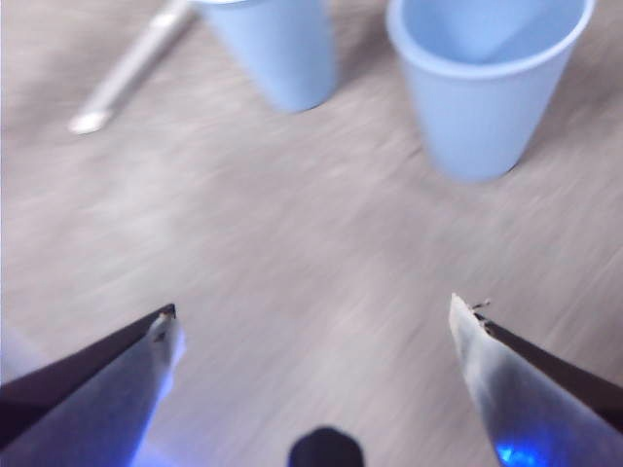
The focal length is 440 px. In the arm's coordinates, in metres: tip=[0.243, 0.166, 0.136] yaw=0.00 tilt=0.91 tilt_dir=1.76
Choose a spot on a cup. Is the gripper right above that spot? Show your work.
Cup: pixel (487, 79)
Going straight down, the gripper lands at: (369, 390)
Offset right in the image ≈ 0.067 m
Offset up in the image ≈ 0.102 m
Image right, in the arm's axes = (cos(yaw), sin(yaw)) = (cos(0.00), sin(0.00)) = (1.000, 0.000)
Image up, in the arm's axes = (-sin(yaw), cos(yaw)) = (0.000, 1.000)
Move = offset right × image right + offset up × image up = 0.067 × (1.000, 0.000) + 0.102 × (0.000, 1.000) = (0.067, 0.102) m
Goal = tip + move = (0.243, 0.166) + (0.067, 0.102) = (0.310, 0.268) m
Length of the move = √(0.067² + 0.102²) = 0.122 m
Lined up (within 0.02 m)? 0.122 ≥ 0.02, so no
